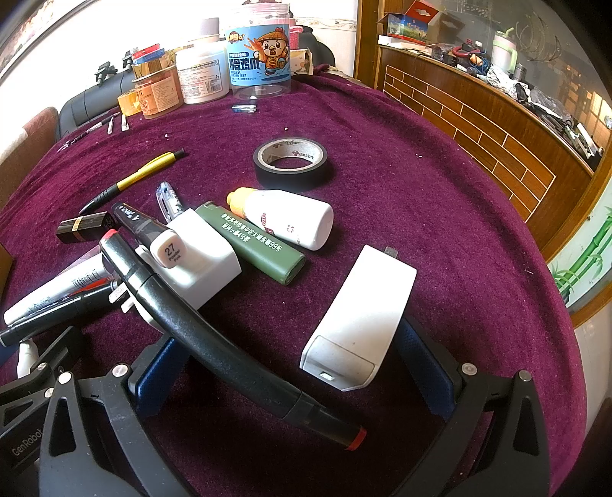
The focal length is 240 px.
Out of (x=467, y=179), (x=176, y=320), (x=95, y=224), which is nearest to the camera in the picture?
(x=176, y=320)

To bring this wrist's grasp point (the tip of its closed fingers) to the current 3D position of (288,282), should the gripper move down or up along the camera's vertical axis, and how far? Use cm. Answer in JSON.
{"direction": "up", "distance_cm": 2.0}

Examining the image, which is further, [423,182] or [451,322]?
[423,182]

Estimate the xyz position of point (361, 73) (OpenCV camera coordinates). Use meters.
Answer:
(0.416, -1.092, 1.110)

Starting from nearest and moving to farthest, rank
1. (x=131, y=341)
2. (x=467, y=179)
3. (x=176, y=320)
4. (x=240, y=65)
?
(x=176, y=320)
(x=131, y=341)
(x=467, y=179)
(x=240, y=65)

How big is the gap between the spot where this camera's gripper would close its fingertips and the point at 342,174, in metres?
0.116

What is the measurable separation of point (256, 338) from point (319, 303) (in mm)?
36

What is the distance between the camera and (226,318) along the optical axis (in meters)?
0.111

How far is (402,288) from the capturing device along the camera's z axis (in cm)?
7.4

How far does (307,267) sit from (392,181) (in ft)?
0.361

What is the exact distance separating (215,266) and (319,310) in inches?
2.15

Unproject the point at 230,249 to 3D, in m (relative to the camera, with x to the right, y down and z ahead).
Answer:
(-0.030, -0.001, 0.107)

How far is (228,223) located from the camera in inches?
5.21

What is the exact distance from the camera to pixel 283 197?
0.125 meters

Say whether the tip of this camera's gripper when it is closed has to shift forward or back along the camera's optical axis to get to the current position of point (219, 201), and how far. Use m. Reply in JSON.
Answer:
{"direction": "forward", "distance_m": 0.032}

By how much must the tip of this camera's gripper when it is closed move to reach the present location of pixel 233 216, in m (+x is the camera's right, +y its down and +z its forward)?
(-0.037, -0.057, 0.008)

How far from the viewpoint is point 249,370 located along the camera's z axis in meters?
0.070

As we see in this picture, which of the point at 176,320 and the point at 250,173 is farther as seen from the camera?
the point at 250,173

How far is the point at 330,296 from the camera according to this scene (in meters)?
0.119

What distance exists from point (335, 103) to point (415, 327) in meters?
0.286

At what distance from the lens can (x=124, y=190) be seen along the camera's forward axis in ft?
0.582

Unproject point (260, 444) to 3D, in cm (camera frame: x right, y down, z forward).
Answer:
(-1.5, 8.3, 7.5)

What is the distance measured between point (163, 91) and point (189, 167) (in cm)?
22.7

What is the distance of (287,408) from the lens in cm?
6.6

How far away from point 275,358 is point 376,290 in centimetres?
5.7

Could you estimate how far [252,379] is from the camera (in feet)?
0.225
